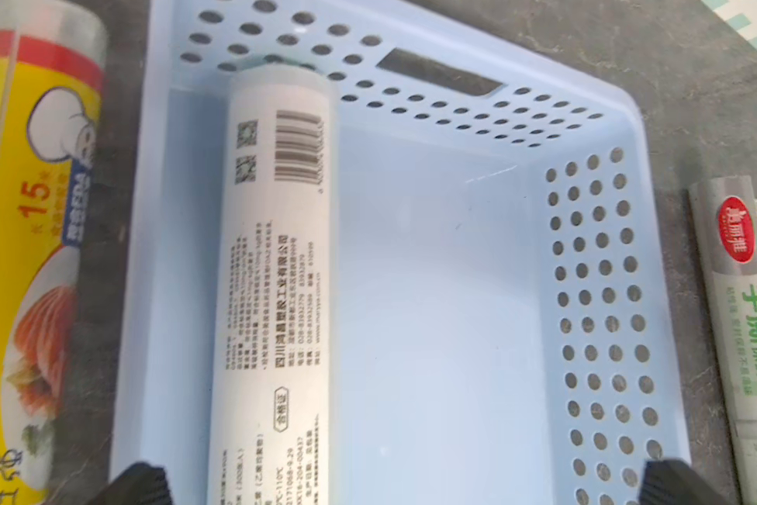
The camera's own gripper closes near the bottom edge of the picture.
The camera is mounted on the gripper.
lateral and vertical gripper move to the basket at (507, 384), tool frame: 6.5 cm right, then 13.7 cm down
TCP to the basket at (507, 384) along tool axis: 16.3 cm
